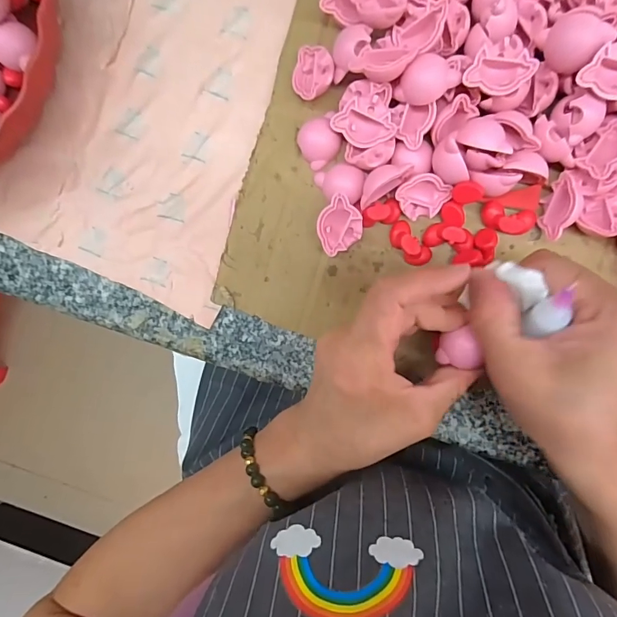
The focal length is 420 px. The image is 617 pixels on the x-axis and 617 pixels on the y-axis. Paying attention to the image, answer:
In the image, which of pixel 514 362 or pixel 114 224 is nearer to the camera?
pixel 514 362

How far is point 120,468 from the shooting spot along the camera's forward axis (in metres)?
1.894

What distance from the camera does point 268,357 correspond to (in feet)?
0.948

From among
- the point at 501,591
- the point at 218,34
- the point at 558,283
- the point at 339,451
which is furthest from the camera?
the point at 218,34

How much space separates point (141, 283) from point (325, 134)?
0.160m

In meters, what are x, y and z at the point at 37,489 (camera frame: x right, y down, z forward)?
(-1.033, 0.690, 1.599)

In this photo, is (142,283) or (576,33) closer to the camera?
(576,33)

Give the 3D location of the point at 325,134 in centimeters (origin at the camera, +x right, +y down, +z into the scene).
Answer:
(1.1, -11.0, 26.6)

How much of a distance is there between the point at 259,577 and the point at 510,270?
0.189m

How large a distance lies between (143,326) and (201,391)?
0.142 metres

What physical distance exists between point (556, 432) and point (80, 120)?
0.351 meters

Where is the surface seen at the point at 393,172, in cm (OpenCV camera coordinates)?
(5.1, -8.1, 25.0)

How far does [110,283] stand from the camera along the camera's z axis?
0.975 feet

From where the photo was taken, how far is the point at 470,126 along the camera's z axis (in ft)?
0.802

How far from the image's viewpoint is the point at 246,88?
28.4 centimetres

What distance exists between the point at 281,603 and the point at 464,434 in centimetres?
16.0

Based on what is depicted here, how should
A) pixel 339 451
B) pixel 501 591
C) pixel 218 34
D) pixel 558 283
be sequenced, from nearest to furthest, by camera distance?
pixel 501 591 < pixel 558 283 < pixel 339 451 < pixel 218 34

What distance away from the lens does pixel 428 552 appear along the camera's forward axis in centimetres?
19.2

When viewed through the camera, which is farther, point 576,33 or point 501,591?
point 576,33

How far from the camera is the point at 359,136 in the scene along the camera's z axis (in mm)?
258

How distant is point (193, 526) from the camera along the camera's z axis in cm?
25.4

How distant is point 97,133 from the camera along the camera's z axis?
0.294 metres

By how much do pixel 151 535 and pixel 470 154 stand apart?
0.299 m
